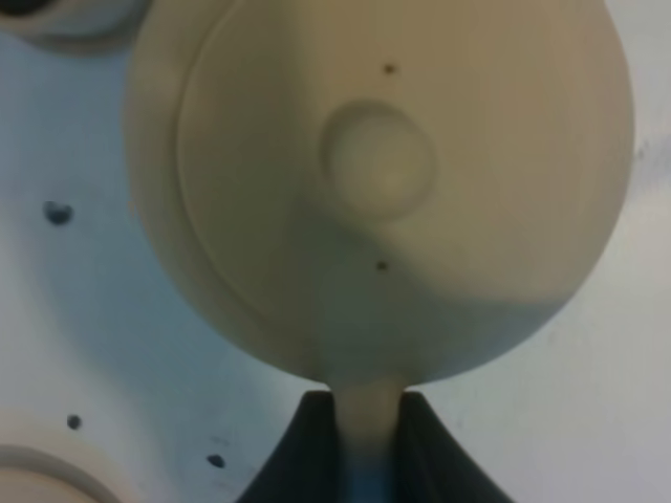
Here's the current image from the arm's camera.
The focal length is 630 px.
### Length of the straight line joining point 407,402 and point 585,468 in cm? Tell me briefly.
Roughly 14.1 centimetres in a straight line.

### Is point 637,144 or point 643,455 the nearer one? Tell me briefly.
Point 637,144, I think.

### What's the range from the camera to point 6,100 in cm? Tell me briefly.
19.6 centimetres or so.

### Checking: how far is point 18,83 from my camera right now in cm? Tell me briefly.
Somewhere near 19.4 centimetres.

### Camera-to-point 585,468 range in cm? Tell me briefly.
Looks like 22.3 centimetres.

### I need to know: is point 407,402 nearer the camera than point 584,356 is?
yes

